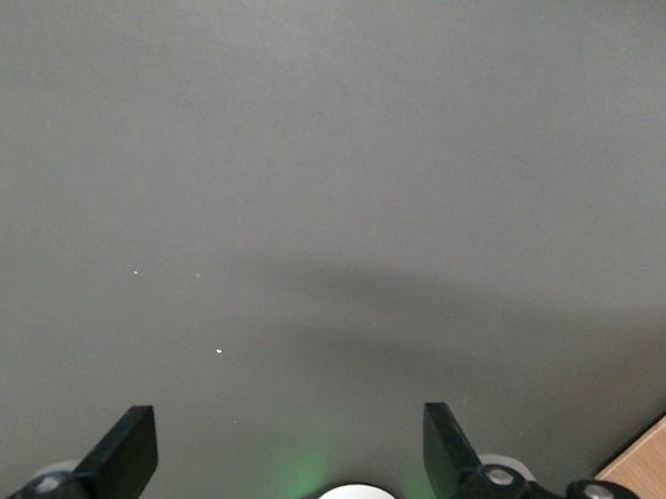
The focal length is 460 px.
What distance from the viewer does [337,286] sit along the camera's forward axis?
1.913ft

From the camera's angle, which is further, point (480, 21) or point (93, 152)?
point (93, 152)

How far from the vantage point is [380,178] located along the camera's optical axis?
54.6cm

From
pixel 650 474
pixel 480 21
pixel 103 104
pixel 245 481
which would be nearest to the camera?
pixel 480 21

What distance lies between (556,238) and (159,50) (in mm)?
512

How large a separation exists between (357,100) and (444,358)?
344 millimetres

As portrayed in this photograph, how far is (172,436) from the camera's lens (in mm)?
650

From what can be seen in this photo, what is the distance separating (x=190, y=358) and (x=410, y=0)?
51.2 centimetres

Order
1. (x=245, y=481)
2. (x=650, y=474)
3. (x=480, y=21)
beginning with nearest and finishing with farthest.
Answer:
(x=480, y=21), (x=650, y=474), (x=245, y=481)

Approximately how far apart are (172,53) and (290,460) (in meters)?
0.56

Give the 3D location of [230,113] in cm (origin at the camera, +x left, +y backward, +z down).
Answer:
(11.9, -53.1, -15.7)

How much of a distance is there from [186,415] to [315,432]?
185 mm

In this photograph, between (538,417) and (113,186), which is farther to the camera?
(538,417)

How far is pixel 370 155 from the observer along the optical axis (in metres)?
0.54

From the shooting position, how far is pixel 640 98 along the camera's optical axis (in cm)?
51.5

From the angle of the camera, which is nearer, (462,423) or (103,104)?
(103,104)

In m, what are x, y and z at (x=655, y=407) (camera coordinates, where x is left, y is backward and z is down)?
(-0.428, -0.613, 0.209)

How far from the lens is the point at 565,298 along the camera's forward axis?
0.58m

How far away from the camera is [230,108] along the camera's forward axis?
52.9 centimetres

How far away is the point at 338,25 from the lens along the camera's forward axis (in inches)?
19.82

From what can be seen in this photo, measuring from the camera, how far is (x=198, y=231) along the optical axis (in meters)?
0.57

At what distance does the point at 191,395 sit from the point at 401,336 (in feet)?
0.99

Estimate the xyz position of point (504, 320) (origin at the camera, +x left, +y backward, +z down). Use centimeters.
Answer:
(-21.8, -58.9, 9.1)
